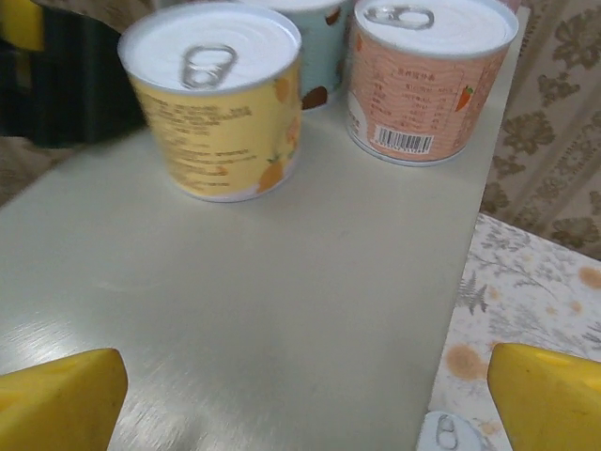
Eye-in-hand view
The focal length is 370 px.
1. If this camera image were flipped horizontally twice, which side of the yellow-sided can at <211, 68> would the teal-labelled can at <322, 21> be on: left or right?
Right.
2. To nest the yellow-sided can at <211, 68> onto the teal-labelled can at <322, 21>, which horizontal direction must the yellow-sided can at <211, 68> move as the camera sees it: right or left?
Right.
